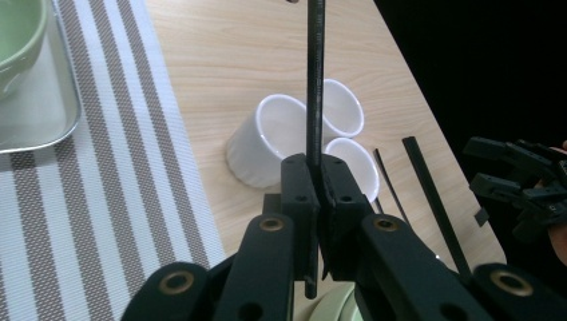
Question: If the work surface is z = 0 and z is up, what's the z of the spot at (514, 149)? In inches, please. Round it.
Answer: 5

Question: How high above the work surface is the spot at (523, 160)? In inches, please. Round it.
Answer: 5

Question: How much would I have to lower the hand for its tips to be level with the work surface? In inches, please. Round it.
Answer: 6

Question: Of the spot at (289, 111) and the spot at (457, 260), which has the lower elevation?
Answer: spot at (457, 260)

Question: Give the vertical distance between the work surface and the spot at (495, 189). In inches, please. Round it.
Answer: 4

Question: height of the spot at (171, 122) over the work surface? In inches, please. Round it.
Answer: 0

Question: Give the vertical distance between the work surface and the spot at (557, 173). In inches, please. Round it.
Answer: 6

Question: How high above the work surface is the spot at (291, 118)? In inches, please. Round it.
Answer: 2

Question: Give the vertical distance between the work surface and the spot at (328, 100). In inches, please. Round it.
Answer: 2

